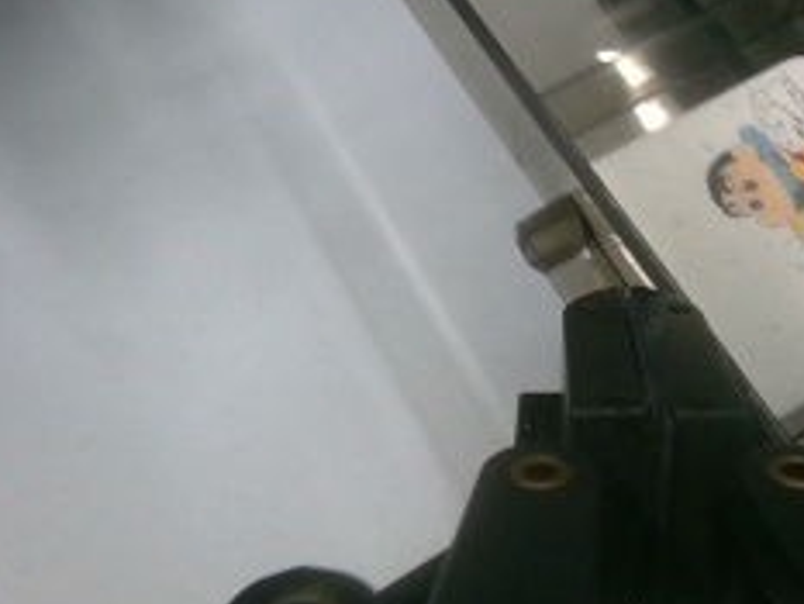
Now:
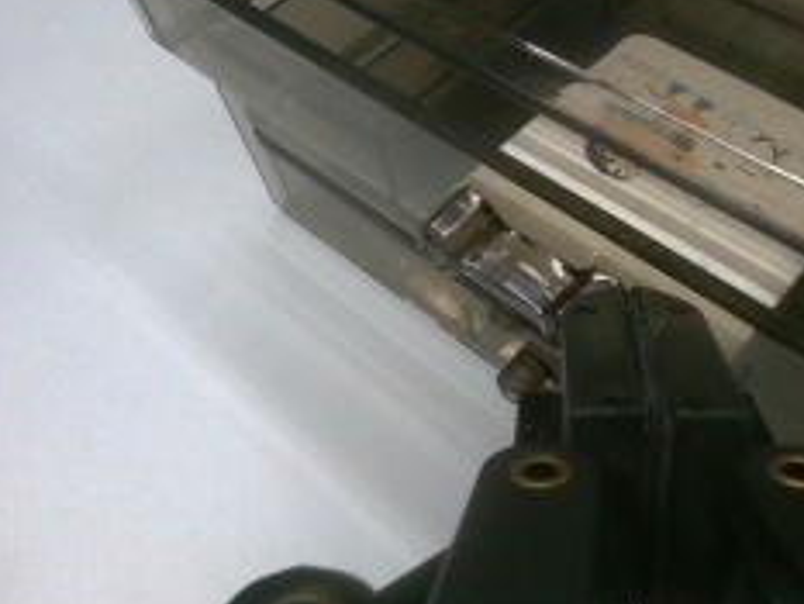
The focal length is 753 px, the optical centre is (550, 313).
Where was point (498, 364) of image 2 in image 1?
hidden
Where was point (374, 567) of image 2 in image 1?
hidden
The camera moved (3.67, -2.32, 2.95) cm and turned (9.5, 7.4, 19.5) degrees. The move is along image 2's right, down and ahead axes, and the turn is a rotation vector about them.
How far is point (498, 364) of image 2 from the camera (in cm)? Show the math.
In image 1: hidden, so can't triangulate
Depth by eye ≈ 19.7 cm
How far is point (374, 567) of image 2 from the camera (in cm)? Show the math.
In image 1: hidden, so can't triangulate
Depth by eye ≈ 17.6 cm
